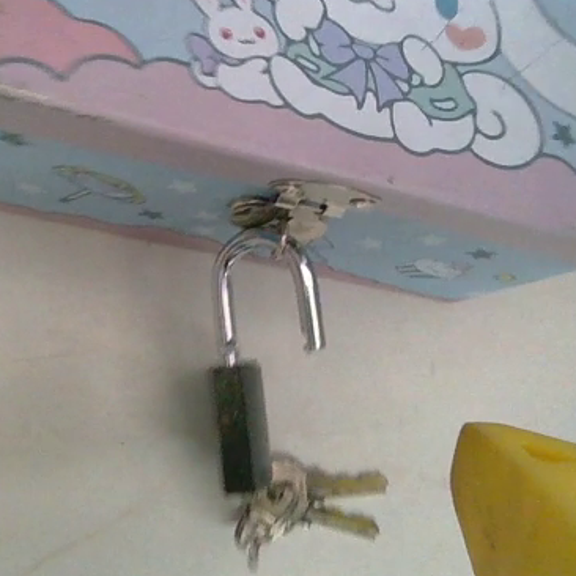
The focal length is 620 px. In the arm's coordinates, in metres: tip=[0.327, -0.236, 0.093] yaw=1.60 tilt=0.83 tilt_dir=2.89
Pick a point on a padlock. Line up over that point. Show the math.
Padlock: at (238, 425)
Spot straight below the gripper: (138, 444)
Gap right in the image ≈ 0.018 m
Gap up in the image ≈ 0.004 m
Image right, in the arm's axes = (cos(yaw), sin(yaw)) = (cos(1.60), sin(1.60)) = (-0.029, 1.000)
Image up, in the arm's axes = (-sin(yaw), cos(yaw)) = (-1.000, -0.029)
Move = gap right * image right + gap up * image up = 0.018 * (-0.029, 1.000) + 0.004 * (-1.000, -0.029) = (-0.005, 0.018) m
Target = tip + move = (0.327, -0.236) + (-0.005, 0.018) = (0.322, -0.218) m
Distance to move = sqrt((-0.005)^2 + 0.018^2) = 0.019 m
Lined up to begin with (within 0.02 m)? 0.019 < 0.02, so yes
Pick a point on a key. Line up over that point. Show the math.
Key: at (343, 485)
Spot straight below the gripper: (138, 444)
Gap right in the image ≈ 0.059 m
Gap up in the image ≈ -0.011 m
Image right, in the arm's axes = (cos(yaw), sin(yaw)) = (cos(1.60), sin(1.60)) = (-0.029, 1.000)
Image up, in the arm's axes = (-sin(yaw), cos(yaw)) = (-1.000, -0.029)
Move = gap right * image right + gap up * image up = 0.059 * (-0.029, 1.000) + (-0.011) * (-1.000, -0.029) = (0.009, 0.059) m
Target = tip + move = (0.327, -0.236) + (0.009, 0.059) = (0.336, -0.177) m
Distance to move = sqrt(0.009^2 + 0.059^2) = 0.060 m
Lined up to begin with (within 0.02 m)? 0.060 >= 0.02, so no
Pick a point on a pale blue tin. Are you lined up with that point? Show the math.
Pale blue tin: at (332, 40)
Spot straight below the gripper: (138, 444)
Gap right in the image ≈ 0.022 m
Gap up in the image ≈ 0.074 m
Image right, in the arm's axes = (cos(yaw), sin(yaw)) = (cos(1.60), sin(1.60)) = (-0.029, 1.000)
Image up, in the arm's axes = (-sin(yaw), cos(yaw)) = (-1.000, -0.029)
Move = gap right * image right + gap up * image up = 0.022 * (-0.029, 1.000) + 0.074 * (-1.000, -0.029) = (-0.075, 0.020) m
Target = tip + move = (0.327, -0.236) + (-0.075, 0.020) = (0.252, -0.216) m
Distance to move = sqrt((-0.075)^2 + 0.020^2) = 0.078 m
Lined up (within 0.02 m)? 0.078 >= 0.02, so no
